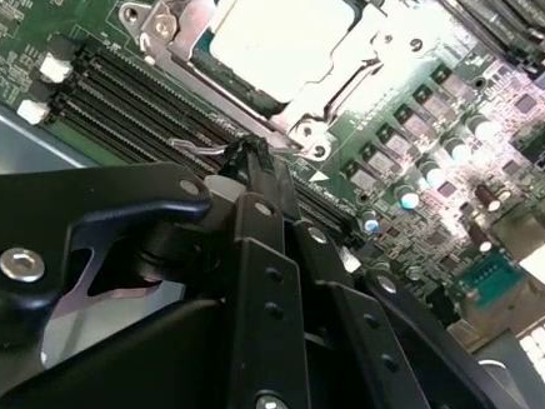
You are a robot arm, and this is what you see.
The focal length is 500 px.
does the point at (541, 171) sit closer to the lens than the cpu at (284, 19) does nope
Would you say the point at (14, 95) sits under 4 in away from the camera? nope
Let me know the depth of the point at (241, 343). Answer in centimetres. About 7.4 cm from the camera.
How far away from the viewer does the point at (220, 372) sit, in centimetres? Around 7.2 cm.
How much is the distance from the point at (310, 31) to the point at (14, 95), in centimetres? I'd say 12.4 cm.
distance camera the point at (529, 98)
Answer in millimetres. That's 211 mm.
